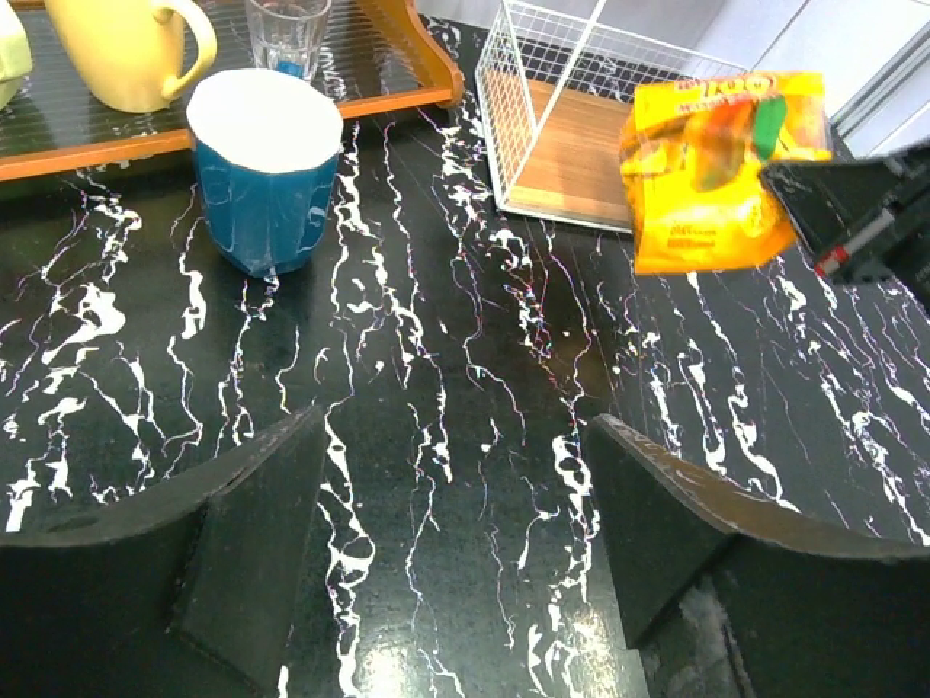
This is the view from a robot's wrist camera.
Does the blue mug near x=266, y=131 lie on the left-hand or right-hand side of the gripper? I'd say left.
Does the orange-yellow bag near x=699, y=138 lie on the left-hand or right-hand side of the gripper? I'd say right.
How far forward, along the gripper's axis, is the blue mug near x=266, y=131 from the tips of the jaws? Something like 21.0 cm.
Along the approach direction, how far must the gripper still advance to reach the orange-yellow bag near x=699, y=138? 29.5 cm in the pointing direction.
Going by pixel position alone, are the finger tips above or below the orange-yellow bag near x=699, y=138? In the image, the finger tips are below the orange-yellow bag near x=699, y=138.
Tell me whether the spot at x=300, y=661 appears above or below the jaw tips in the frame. The spot at x=300, y=661 appears below the jaw tips in the frame.
